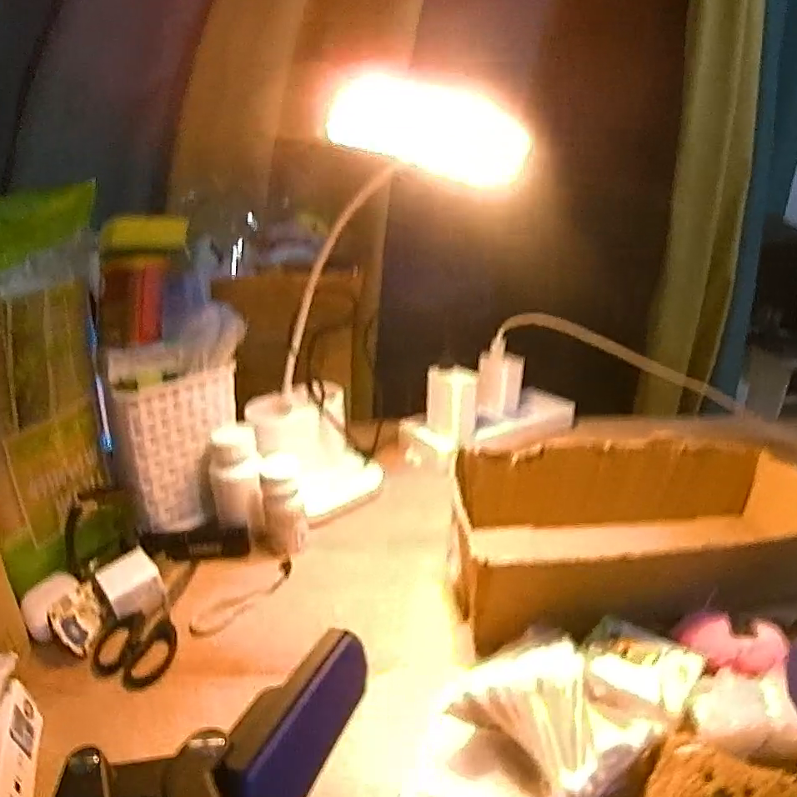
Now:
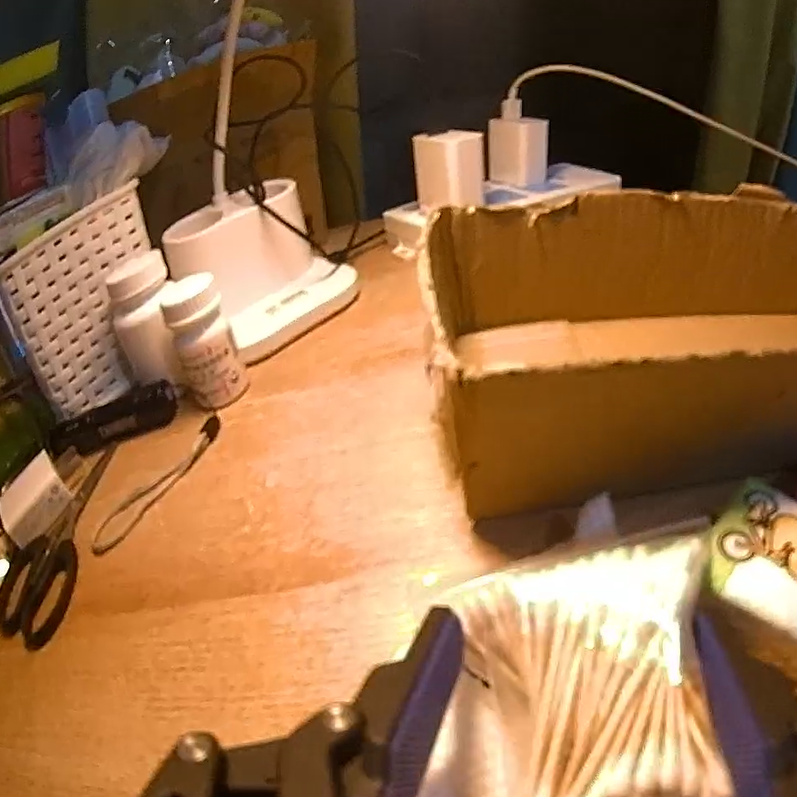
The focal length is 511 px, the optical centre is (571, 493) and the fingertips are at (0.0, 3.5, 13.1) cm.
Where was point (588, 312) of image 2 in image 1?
[546, 519]
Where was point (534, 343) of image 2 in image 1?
[509, 540]
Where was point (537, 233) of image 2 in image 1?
[516, 470]
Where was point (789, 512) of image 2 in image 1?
[631, 632]
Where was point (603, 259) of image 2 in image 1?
[557, 487]
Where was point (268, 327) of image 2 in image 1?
[325, 504]
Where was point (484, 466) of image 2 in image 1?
[490, 611]
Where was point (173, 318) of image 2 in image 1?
[267, 486]
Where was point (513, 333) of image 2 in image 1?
[497, 532]
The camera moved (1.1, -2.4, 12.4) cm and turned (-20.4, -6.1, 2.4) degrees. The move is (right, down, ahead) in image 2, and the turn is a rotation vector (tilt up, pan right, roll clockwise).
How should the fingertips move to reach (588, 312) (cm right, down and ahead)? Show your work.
In image 1: (546, 519)
Lens distortion: too large to triangulate
Estimated depth ≈ 24.2 cm
Right of the camera ≈ 0.8 cm
Down from the camera ≈ -9.0 cm
From the fingertips = (right, down, depth) - fingertips = (0.8, -9.0, 24.2) - (0.0, 3.5, 13.1) = (0.8, -12.5, 11.1) cm
Is that point where the fingertips would close? no
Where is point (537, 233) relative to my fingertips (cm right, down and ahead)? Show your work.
In image 1: (516, 470)
Lens distortion: too large to triangulate
Estimated depth ≈ 20.6 cm
Right of the camera ≈ -1.5 cm
Down from the camera ≈ -11.6 cm
From the fingertips = (right, down, depth) - fingertips = (-1.5, -11.6, 20.6) - (0.0, 3.5, 13.1) = (-1.5, -15.1, 7.5) cm
Is that point where the fingertips would close? no
